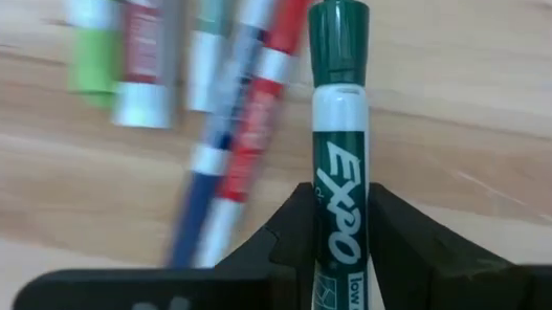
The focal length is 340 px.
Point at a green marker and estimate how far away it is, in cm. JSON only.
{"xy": [340, 15], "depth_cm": 9.4}
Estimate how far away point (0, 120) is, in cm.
14.1
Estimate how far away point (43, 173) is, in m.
0.141
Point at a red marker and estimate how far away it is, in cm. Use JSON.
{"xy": [280, 49], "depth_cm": 12.8}
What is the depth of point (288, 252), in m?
0.064
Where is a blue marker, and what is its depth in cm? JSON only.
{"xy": [207, 161], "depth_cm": 12.9}
